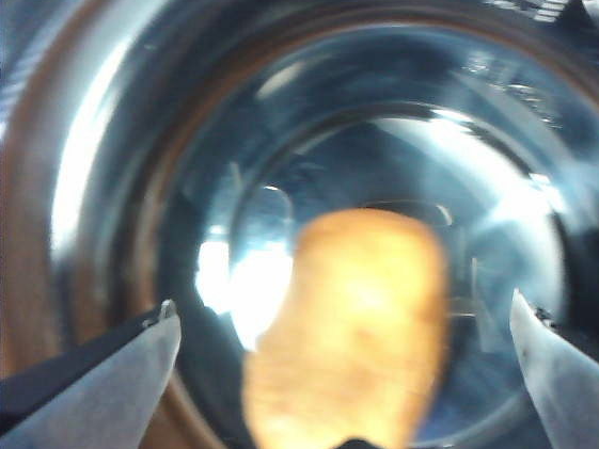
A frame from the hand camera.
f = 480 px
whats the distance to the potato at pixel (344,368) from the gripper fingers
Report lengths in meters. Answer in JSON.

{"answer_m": 0.016}

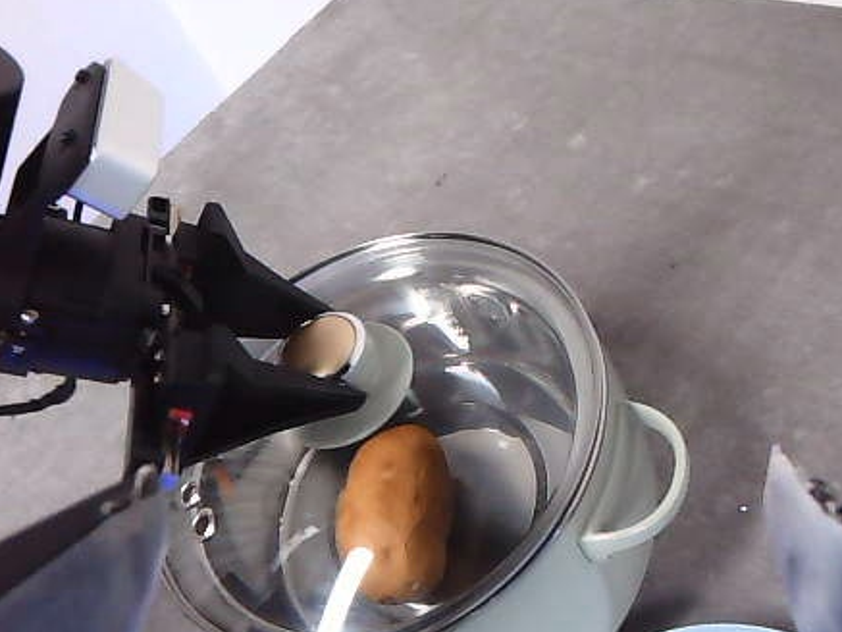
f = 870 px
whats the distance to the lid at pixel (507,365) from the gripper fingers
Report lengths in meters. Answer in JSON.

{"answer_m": 0.373}

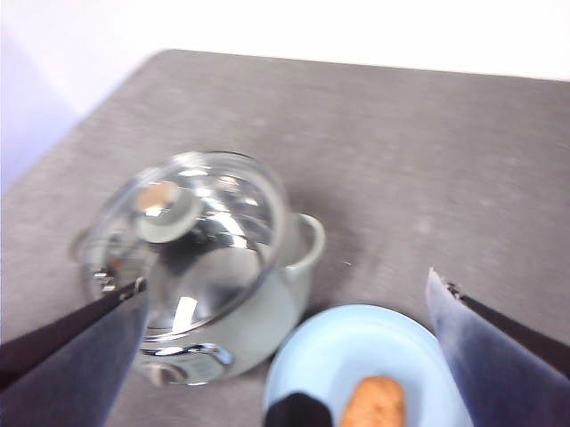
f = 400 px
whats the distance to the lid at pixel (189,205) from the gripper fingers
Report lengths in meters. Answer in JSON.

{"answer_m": 0.285}

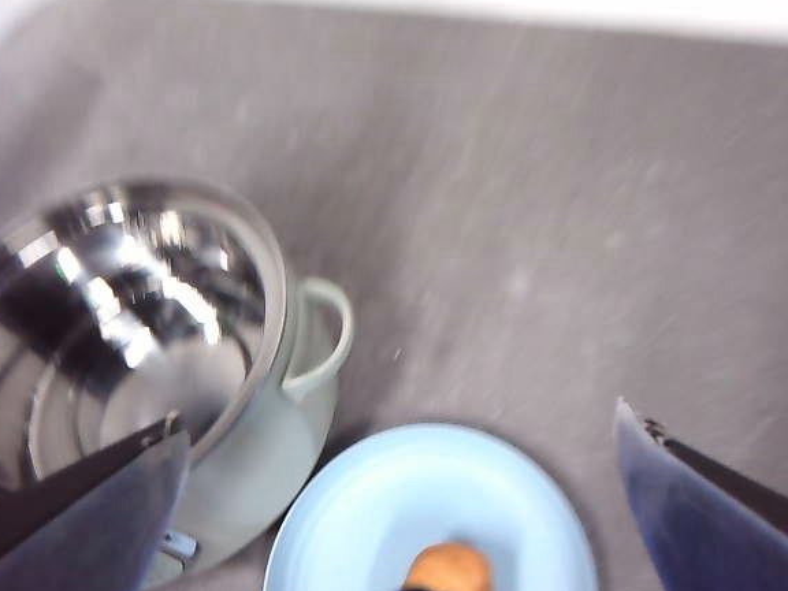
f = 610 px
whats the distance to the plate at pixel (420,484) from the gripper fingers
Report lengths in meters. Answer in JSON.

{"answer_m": 0.300}

